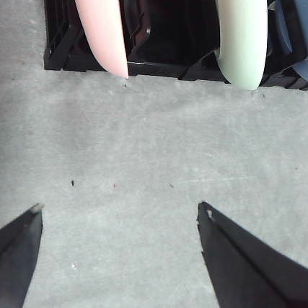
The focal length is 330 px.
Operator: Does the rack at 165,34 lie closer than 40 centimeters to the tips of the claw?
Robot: Yes.
